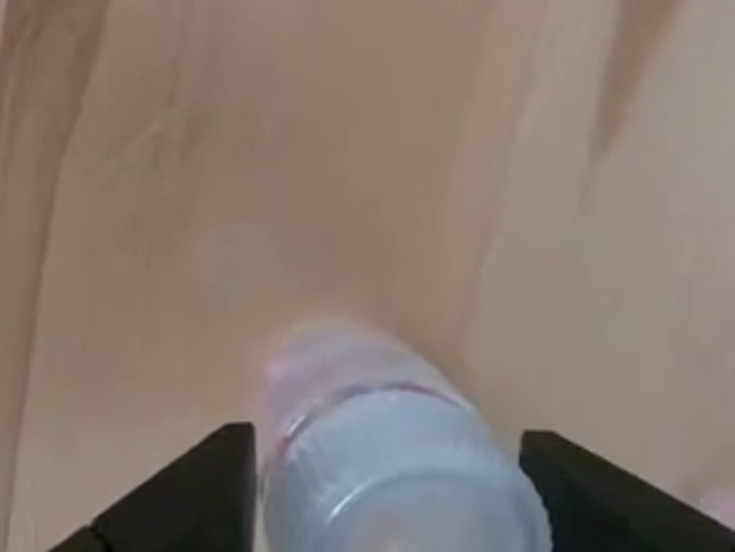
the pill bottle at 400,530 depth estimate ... 85 millimeters.
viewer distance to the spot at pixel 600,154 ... 181 millimeters.
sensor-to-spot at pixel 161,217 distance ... 152 millimeters.
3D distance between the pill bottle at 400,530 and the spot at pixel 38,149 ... 99 millimeters.
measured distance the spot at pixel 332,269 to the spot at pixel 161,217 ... 35 millimeters.
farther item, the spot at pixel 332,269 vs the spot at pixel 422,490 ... The spot at pixel 332,269.
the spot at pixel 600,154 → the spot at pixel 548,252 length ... 24 millimeters.
